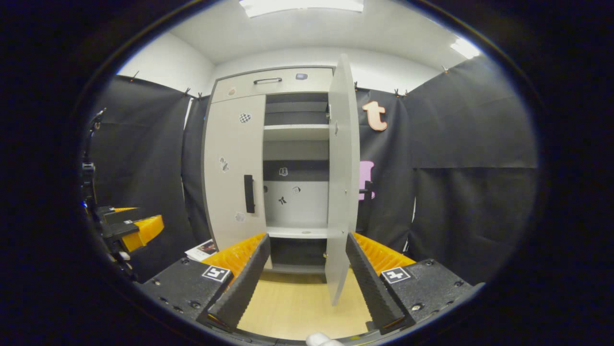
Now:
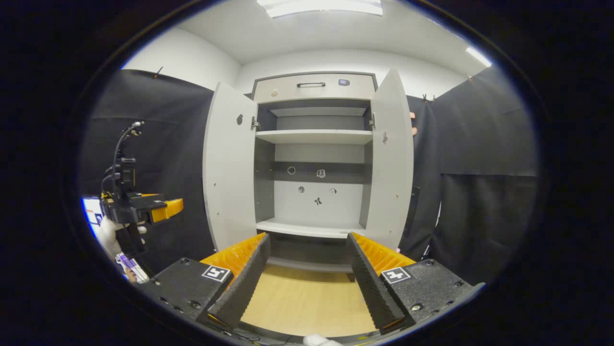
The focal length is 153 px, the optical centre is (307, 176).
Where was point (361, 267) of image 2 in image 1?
on the gripper
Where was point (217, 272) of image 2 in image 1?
on the gripper
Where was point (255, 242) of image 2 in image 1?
on the gripper
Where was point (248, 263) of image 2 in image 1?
on the gripper
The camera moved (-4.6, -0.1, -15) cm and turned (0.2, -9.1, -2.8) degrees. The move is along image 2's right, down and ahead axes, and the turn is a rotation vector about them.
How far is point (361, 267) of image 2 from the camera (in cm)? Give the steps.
Match in image 1: it moves with the camera, so can't triangulate
Depth by eye ≈ 8.8 cm
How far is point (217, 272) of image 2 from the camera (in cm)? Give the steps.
Match in image 1: it moves with the camera, so can't triangulate
Depth by eye ≈ 5.9 cm
